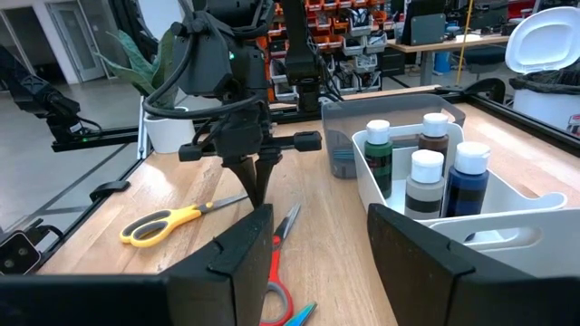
Relative to the gripper's fingertips, the yellow scissors is positioned 20 cm to the left, 16 cm down and 22 cm forward.
